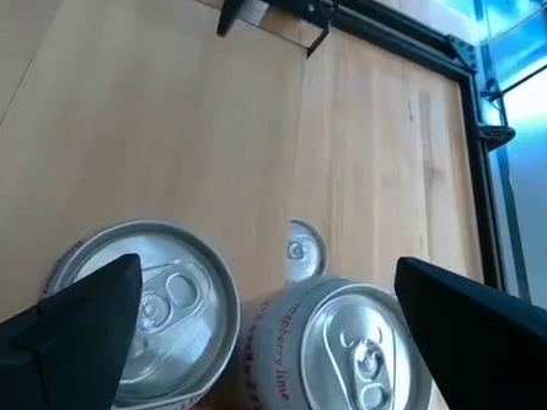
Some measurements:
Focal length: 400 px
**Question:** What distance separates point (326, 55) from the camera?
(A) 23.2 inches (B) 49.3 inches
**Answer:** A

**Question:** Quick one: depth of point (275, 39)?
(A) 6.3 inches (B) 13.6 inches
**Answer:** B

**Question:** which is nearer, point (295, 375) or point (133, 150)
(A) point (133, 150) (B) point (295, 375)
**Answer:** B

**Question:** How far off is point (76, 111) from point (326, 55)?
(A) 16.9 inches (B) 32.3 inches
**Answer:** A

